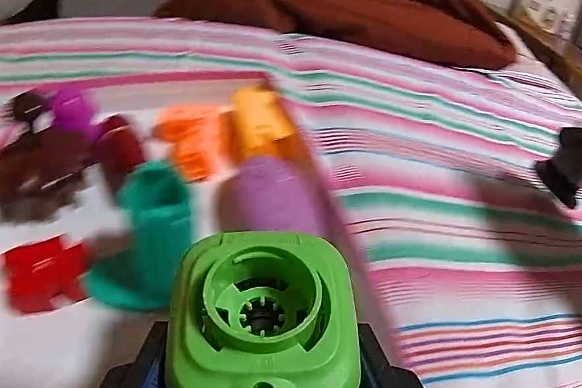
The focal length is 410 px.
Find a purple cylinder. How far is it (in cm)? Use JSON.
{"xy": [272, 195], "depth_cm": 20.1}
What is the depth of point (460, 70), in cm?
50.3
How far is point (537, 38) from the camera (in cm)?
90.1
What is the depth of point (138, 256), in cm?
15.6
